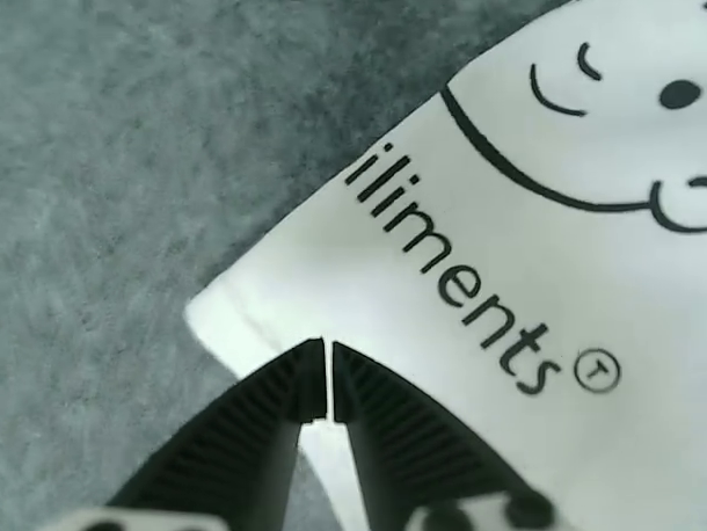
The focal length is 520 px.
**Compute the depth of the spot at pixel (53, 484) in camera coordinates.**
0.199 m.

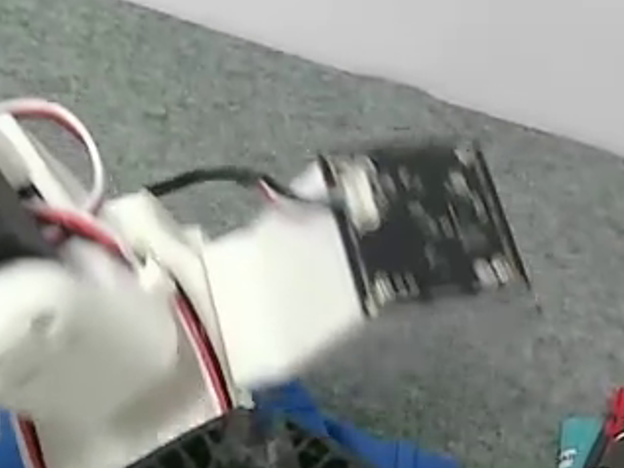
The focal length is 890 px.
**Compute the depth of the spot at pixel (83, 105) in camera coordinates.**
0.478 m.

